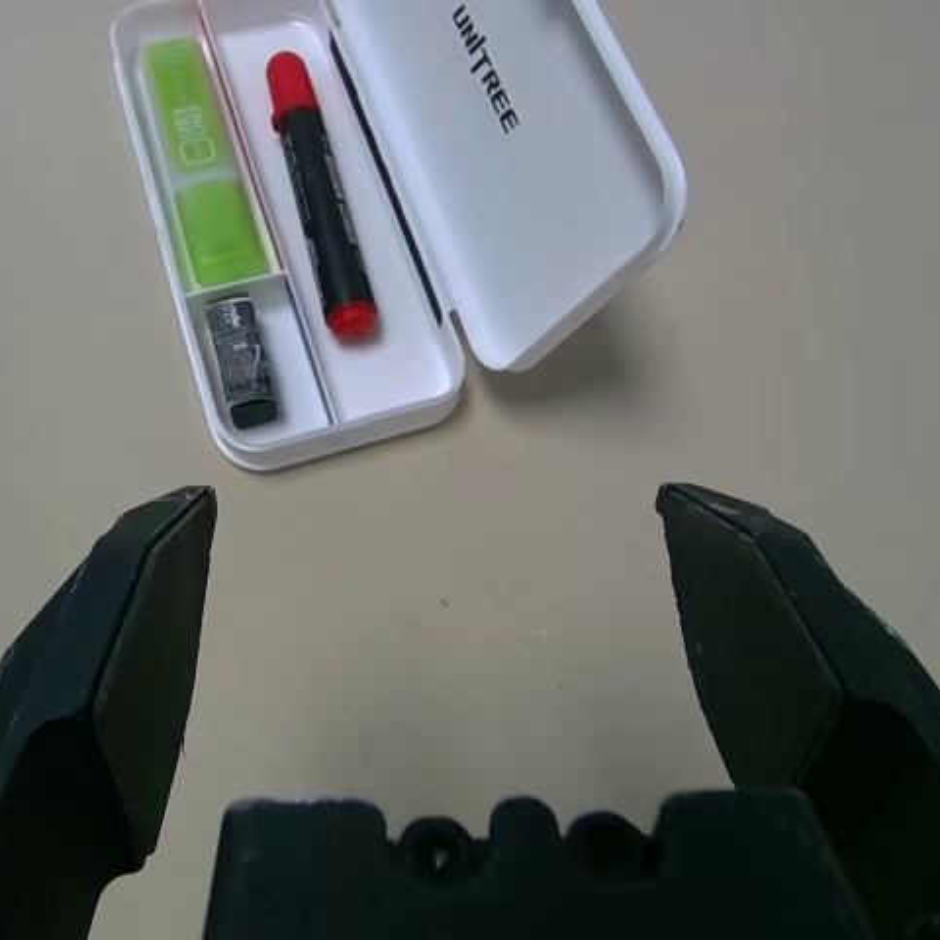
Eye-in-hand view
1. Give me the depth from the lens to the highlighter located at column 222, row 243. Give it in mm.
265 mm
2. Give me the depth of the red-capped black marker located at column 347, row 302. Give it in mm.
253 mm
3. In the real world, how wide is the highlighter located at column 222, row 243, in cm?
2.4 cm
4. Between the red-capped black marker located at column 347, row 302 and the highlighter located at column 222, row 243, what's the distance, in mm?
51 mm
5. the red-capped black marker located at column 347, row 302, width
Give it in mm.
17 mm
